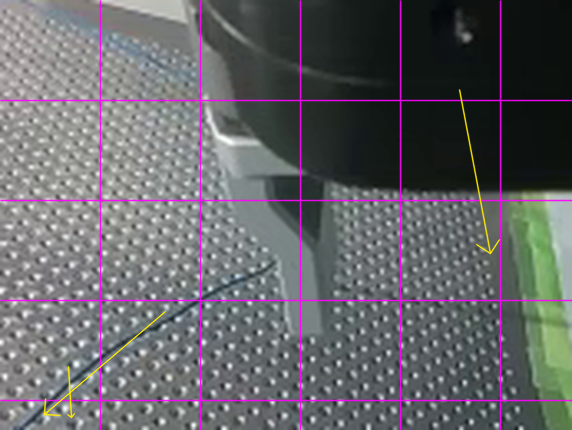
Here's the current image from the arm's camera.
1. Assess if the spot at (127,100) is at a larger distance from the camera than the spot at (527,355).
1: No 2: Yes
2: Yes
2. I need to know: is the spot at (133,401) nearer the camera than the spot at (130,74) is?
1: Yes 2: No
1: Yes
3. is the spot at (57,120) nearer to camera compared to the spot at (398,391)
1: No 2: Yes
1: No
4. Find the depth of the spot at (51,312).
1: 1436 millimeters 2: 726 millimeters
2: 726 millimeters
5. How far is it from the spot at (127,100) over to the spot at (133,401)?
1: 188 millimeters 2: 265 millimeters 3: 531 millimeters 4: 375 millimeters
4: 375 millimeters
